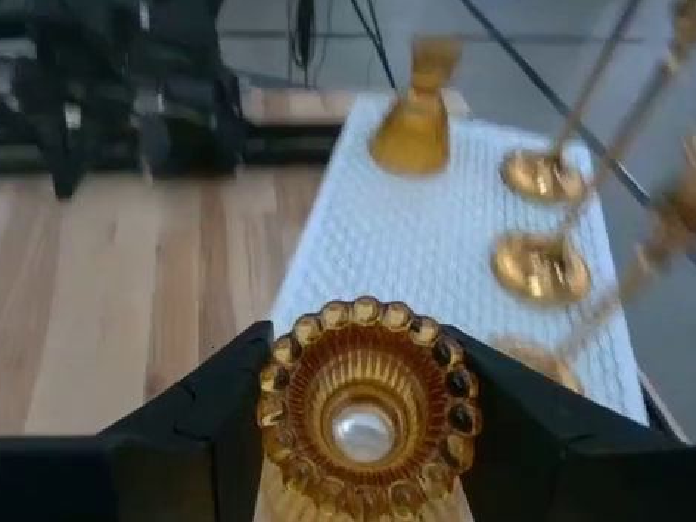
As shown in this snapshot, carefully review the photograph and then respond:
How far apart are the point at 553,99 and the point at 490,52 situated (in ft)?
1.832

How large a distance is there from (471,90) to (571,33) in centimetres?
124.4

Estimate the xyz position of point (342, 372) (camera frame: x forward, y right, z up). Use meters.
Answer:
(0.086, -0.001, -0.020)

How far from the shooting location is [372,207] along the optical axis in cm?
36.1

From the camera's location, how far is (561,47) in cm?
315.8

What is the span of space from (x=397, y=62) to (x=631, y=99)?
52.85 inches

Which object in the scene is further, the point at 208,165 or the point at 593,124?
the point at 593,124

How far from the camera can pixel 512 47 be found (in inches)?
121.00

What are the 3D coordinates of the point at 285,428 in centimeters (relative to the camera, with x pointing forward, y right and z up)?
(8.0, -1.1, -2.9)

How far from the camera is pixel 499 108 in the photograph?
256.5 centimetres

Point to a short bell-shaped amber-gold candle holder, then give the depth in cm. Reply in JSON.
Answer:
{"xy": [363, 412], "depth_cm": 8.4}

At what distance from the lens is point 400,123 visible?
0.384 metres

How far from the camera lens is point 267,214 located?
21.13 inches

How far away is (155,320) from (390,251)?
0.762 feet

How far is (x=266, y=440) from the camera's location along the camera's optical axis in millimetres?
80

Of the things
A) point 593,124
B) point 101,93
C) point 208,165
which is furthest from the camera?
point 593,124

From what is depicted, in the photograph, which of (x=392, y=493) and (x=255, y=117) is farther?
(x=255, y=117)

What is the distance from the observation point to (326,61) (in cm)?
264.7
